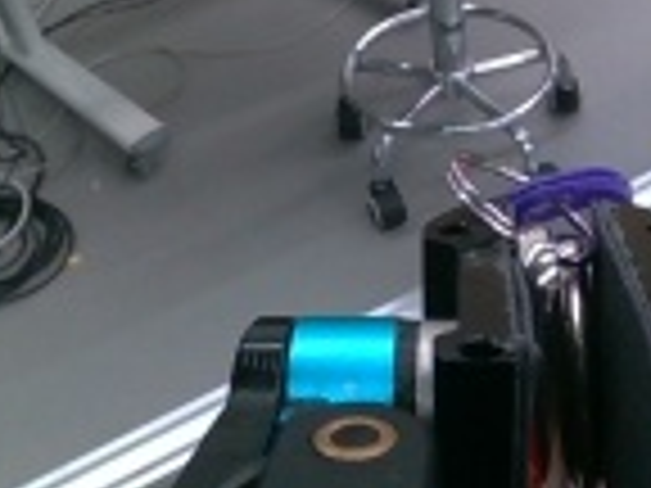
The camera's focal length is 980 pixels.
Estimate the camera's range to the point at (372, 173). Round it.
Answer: Maybe 154 centimeters.
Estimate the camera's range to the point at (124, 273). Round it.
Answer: Maybe 148 centimeters.
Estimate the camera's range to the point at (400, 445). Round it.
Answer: Maybe 7 centimeters.
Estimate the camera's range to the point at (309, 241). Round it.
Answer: Maybe 147 centimeters.
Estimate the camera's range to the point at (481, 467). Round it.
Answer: Maybe 8 centimeters.
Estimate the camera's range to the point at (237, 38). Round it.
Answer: Maybe 188 centimeters.
